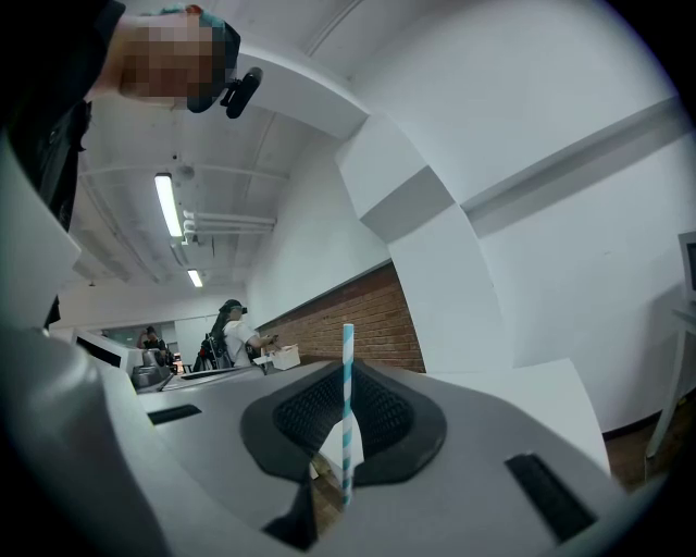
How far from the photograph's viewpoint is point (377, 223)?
784 mm

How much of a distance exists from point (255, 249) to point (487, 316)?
12.873 feet

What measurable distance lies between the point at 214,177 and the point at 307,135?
4.160 feet

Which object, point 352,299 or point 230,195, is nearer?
point 352,299

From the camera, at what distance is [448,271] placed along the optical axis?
25.23 inches

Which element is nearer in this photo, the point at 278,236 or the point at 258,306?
the point at 278,236

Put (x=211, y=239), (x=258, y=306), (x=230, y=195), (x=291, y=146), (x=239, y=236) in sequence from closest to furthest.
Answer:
1. (x=291, y=146)
2. (x=230, y=195)
3. (x=211, y=239)
4. (x=239, y=236)
5. (x=258, y=306)

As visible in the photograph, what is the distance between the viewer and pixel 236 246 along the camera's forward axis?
2979mm

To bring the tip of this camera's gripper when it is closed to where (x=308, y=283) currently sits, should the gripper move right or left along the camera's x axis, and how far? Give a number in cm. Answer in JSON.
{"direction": "left", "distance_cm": 41.4}

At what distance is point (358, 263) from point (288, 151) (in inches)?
66.71

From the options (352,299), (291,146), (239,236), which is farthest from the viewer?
(239,236)

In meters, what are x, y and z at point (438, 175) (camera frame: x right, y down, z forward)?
(0.358, -0.411, 0.549)

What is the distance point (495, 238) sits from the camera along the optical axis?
2.009 feet

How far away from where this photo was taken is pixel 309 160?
152.5cm

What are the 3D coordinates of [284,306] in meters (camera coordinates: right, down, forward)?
(-0.918, 0.398, 2.207)

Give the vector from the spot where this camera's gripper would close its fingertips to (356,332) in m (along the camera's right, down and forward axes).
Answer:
(0.065, 0.418, 1.274)

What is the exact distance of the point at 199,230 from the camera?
5.958 feet

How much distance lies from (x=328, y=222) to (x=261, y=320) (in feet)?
10.22

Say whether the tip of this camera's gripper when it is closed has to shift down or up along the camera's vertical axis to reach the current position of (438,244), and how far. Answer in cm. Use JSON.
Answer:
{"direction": "up", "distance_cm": 20.2}

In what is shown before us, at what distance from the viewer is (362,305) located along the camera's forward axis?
1299mm

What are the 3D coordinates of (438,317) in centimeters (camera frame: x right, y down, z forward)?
(40.6, 17.8, 68.4)

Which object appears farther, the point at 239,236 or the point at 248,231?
the point at 239,236

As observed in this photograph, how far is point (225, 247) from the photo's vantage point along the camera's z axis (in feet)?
9.37

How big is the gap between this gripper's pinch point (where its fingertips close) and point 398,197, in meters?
0.71

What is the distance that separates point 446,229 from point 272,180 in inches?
88.30

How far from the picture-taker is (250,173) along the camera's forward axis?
1617 millimetres

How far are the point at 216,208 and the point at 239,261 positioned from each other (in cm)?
182.8
